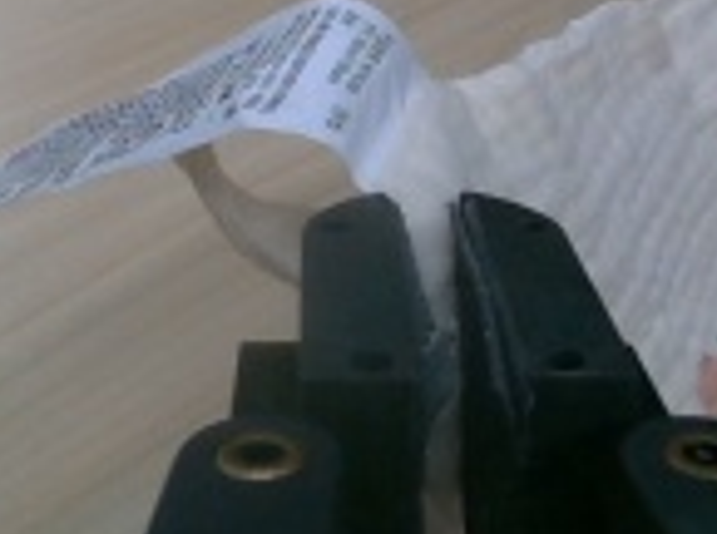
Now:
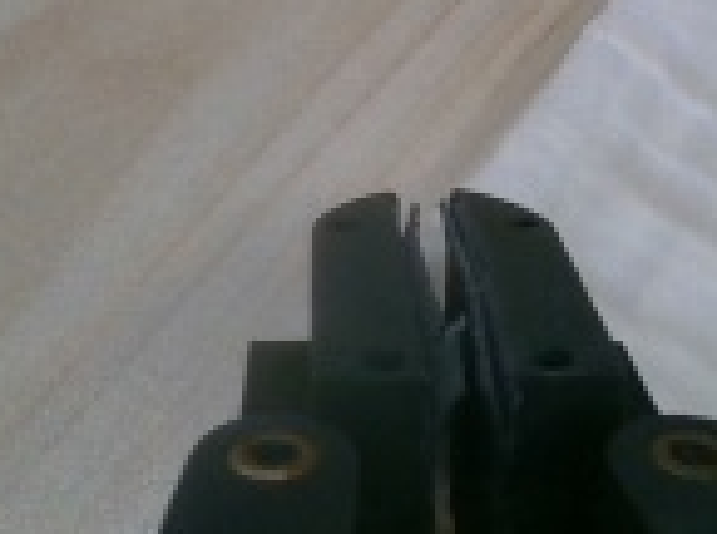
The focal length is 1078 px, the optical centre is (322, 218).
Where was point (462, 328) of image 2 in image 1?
on the gripper
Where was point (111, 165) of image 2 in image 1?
out of view
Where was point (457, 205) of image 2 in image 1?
on the gripper
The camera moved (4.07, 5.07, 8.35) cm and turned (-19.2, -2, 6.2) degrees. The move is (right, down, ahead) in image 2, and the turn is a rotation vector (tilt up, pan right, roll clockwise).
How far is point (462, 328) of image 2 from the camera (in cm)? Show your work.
In image 1: it moves with the camera, so can't triangulate
Estimated depth ≈ 8.9 cm
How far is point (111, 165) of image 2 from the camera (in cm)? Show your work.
In image 1: out of view, so can't triangulate
Estimated depth ≈ 12.5 cm
